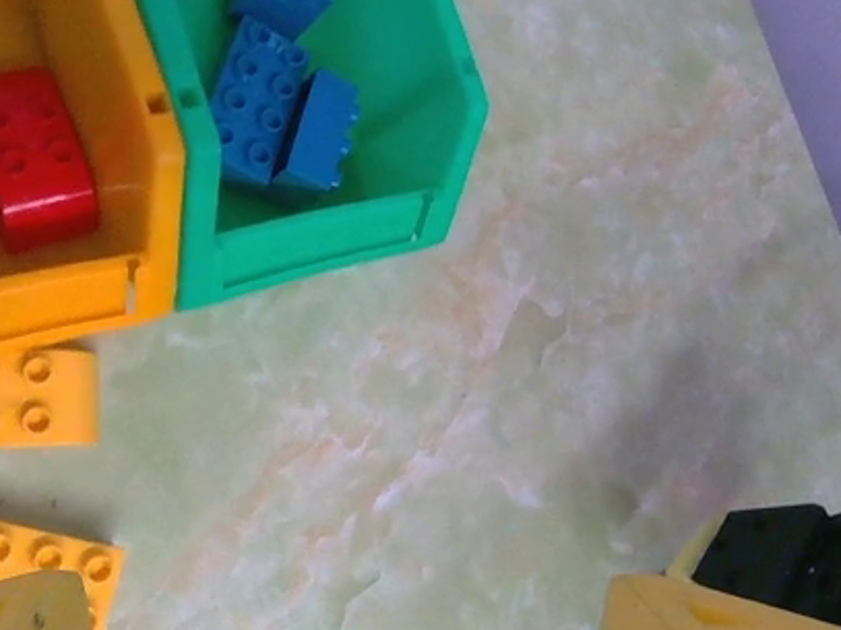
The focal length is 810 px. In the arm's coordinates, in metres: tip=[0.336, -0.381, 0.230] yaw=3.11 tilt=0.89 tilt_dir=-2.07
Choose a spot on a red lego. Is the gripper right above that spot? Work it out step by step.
Red lego: pixel (34, 166)
Going straight down, the gripper lands at: (54, 531)
Gap right in the image ≈ -0.020 m
Gap up in the image ≈ 0.118 m
Image right, in the arm's axes = (cos(yaw), sin(yaw)) = (cos(3.11), sin(3.11)) = (-1.000, 0.032)
Image up, in the arm's axes = (-sin(yaw), cos(yaw)) = (-0.032, -1.000)
Move = gap right * image right + gap up * image up = -0.020 * (-1.000, 0.032) + 0.118 * (-0.032, -1.000) = (0.016, -0.119) m
New position = tip + move = (0.336, -0.381) + (0.016, -0.119) = (0.352, -0.500) m
Distance to move = sqrt(0.016^2 + (-0.119)^2) = 0.120 m
Lined up (within 0.02 m)? 0.120 >= 0.02, so no
